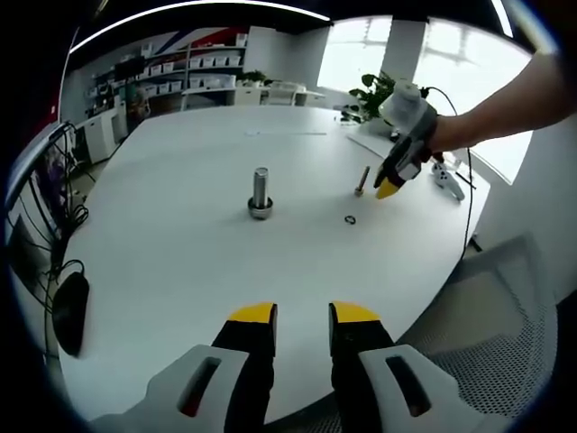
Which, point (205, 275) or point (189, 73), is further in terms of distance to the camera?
point (189, 73)

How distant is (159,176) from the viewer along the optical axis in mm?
305

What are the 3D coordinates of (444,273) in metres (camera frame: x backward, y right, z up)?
(-0.238, 0.236, -0.088)

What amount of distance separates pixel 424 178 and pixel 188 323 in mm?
706

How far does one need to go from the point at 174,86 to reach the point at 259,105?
4408 millimetres

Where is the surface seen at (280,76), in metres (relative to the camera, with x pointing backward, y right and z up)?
(-3.974, -0.501, 3.766)

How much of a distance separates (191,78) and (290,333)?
537.5cm

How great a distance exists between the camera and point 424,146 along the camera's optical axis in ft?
0.734

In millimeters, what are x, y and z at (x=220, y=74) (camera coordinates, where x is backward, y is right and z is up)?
(-3437, -1984, 3623)

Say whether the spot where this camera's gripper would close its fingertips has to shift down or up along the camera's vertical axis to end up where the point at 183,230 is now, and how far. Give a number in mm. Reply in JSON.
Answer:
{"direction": "up", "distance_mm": 36}

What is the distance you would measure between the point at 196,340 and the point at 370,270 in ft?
0.703

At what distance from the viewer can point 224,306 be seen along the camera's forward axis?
165mm

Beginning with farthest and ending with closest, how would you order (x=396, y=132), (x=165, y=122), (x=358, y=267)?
(x=396, y=132), (x=165, y=122), (x=358, y=267)

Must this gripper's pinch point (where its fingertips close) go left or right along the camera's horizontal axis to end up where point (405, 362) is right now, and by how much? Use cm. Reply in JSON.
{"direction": "right", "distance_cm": 4.1}

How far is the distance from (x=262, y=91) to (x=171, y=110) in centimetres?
287.5

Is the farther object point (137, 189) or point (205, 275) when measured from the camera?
point (137, 189)

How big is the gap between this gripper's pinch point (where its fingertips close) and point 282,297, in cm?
6.9

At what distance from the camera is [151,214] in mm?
231

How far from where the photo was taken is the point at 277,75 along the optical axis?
3929 mm

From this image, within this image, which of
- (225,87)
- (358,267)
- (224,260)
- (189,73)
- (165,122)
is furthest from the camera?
(189,73)

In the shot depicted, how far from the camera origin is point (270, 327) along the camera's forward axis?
8.5cm

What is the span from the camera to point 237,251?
0.218m

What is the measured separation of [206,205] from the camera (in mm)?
268

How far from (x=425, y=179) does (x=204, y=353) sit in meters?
0.696

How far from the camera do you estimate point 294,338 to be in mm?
154

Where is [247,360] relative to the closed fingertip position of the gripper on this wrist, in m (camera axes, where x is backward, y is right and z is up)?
(0.068, -0.017, -0.003)

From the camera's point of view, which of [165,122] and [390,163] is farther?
[165,122]
